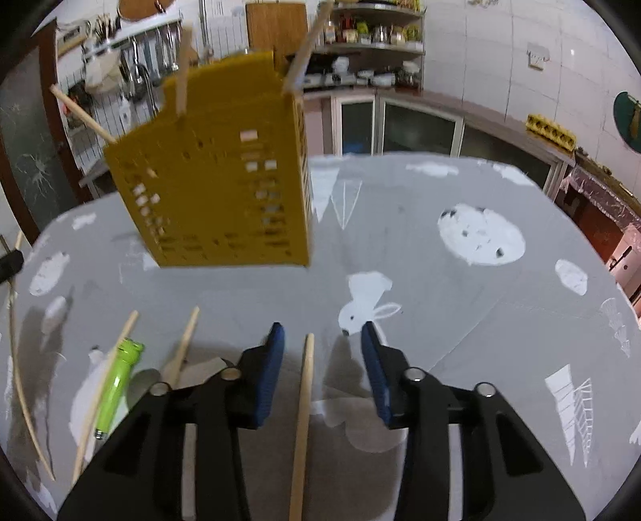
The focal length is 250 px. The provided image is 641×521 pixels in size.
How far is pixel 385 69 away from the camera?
1417 mm

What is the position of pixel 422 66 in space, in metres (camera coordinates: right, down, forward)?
(0.735, -1.427, 1.247)

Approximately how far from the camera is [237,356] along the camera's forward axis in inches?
5.67

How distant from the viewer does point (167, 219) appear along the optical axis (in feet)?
0.545

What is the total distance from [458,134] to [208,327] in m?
1.231

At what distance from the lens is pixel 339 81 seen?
41.49 inches

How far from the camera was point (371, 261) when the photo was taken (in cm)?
19.5

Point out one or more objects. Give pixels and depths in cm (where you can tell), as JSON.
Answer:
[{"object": "chopstick", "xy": [305, 393], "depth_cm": 12.7}, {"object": "green-handled utensil", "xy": [118, 381]}, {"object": "holder", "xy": [224, 192], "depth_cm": 15.3}]

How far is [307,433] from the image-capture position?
11.0 cm

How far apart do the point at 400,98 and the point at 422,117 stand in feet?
0.525

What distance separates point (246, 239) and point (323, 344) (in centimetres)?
9.6

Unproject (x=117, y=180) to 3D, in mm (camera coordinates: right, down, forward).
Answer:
(-160, -65, 137)

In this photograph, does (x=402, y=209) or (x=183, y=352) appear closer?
(x=183, y=352)

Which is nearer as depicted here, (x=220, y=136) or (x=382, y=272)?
(x=220, y=136)

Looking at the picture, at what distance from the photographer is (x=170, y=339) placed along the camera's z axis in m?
0.151

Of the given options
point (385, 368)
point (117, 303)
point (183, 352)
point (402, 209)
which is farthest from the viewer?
point (402, 209)

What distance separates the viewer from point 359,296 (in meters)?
0.173

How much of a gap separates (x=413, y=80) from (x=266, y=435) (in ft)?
6.428
